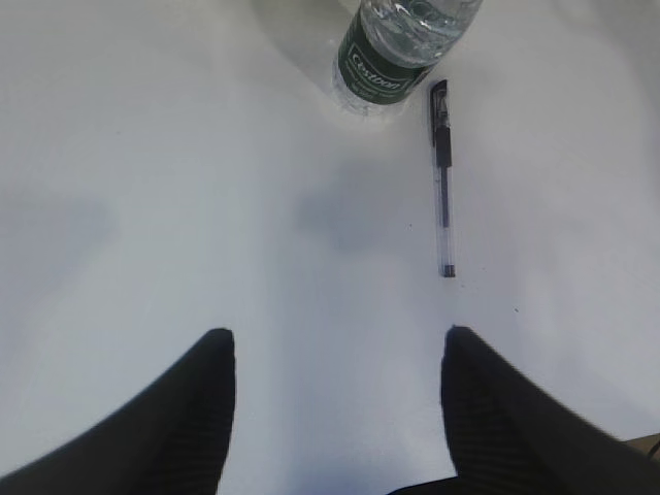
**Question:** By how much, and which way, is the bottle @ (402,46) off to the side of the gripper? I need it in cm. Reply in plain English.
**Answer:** The left-right offset of the bottle @ (402,46) with respect to the end effector is 3.8 cm right.

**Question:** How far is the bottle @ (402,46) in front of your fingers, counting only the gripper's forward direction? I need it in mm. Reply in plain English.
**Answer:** Looking down the gripper's axis, the fingertips are behind the bottle @ (402,46) by 206 mm.

